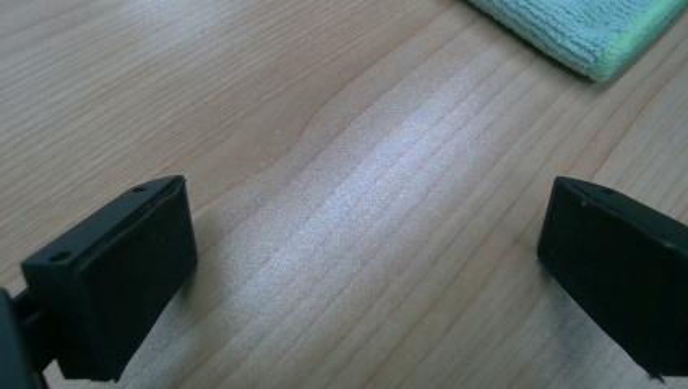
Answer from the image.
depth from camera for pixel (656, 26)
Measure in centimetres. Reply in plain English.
From the viewpoint of this photo, pixel (656, 26) is 11.9 centimetres away.
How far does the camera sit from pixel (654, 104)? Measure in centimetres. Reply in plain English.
Seen from the camera, pixel (654, 104) lies at a depth of 11.7 centimetres.
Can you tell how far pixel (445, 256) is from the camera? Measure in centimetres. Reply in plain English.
Pixel (445, 256) sits 9.6 centimetres from the camera.
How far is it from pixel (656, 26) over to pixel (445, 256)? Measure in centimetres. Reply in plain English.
Going straight from pixel (656, 26) to pixel (445, 256) covers 11.1 centimetres.
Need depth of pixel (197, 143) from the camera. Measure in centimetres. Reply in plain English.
The camera is separated from pixel (197, 143) by 10.9 centimetres.
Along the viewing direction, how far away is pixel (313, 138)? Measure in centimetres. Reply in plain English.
Pixel (313, 138) appears at a camera distance of 11.0 centimetres.
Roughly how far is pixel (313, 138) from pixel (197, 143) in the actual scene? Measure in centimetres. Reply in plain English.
Straight-line distance, pixel (313, 138) to pixel (197, 143): 3.6 centimetres.
